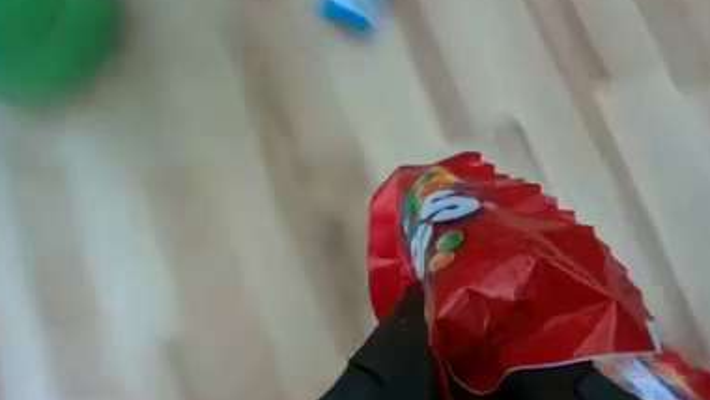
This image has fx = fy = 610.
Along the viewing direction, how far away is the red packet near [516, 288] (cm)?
8.1 centimeters.
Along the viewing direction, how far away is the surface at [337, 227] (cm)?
34.6 centimeters.
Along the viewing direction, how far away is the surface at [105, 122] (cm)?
38.5 centimeters.
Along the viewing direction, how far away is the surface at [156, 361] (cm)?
35.1 centimeters.
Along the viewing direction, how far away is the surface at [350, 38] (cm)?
36.5 centimeters.
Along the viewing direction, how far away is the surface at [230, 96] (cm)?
37.2 centimeters.
